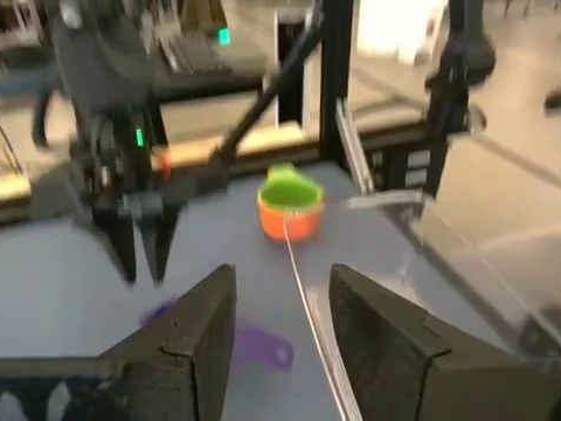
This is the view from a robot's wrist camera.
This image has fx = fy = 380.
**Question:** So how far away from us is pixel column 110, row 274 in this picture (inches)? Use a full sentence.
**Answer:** The estimated depth of pixel column 110, row 274 from the camera is 17.8 in.

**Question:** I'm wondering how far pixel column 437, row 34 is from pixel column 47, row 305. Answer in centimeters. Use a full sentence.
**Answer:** Pixel column 437, row 34 lies at a distance from pixel column 47, row 305 of about 406.1 cm.

